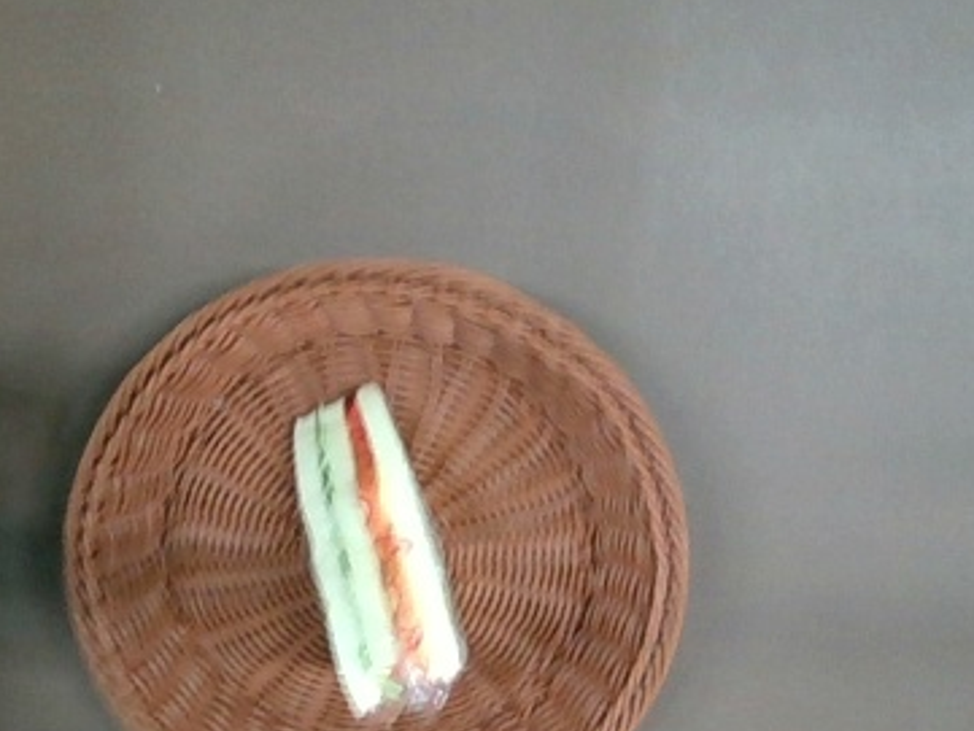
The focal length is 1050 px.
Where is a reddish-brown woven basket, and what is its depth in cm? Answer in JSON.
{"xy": [546, 473], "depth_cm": 52.1}
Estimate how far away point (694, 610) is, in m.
0.55
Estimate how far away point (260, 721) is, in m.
0.56
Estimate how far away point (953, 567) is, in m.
0.54
